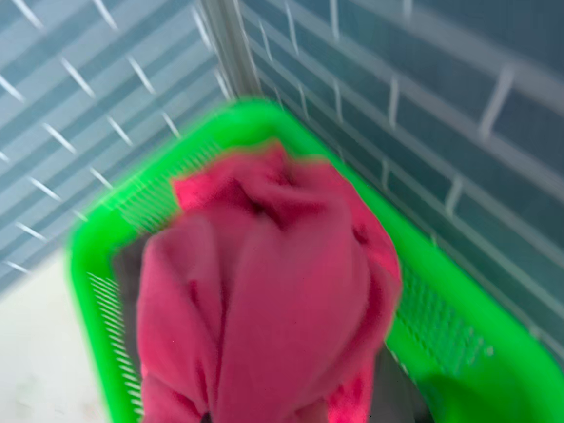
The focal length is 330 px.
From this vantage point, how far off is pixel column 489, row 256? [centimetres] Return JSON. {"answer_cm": 27.7}
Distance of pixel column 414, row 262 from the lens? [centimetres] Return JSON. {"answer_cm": 24.6}
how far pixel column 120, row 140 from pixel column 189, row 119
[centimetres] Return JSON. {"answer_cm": 10.1}
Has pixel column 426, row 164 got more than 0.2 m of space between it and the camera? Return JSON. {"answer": true}
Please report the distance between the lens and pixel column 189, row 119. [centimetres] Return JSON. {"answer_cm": 46.4}
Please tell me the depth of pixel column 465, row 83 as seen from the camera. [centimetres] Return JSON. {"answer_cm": 21.3}
